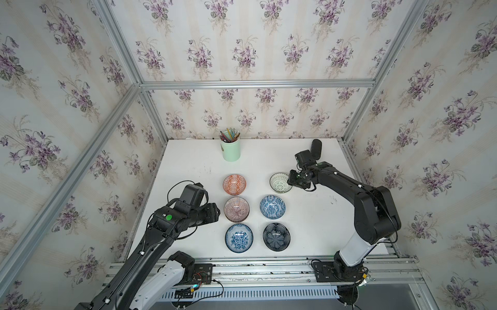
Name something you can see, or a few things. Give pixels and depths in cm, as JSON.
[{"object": "dark navy flower bowl", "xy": [276, 236], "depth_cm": 83.1}, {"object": "colourful straws bundle", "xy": [233, 134], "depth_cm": 106.4}, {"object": "blue floral shallow bowl", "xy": [239, 237], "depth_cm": 83.3}, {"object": "aluminium mounting rail", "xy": [267, 272], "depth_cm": 76.4}]
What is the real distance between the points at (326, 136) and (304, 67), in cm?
51.8
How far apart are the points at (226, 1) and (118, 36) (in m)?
0.465
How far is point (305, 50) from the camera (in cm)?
87.6
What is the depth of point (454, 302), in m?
0.631
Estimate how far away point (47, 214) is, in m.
0.508
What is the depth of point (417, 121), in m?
0.772
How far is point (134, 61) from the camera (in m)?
0.883
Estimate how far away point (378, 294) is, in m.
0.712
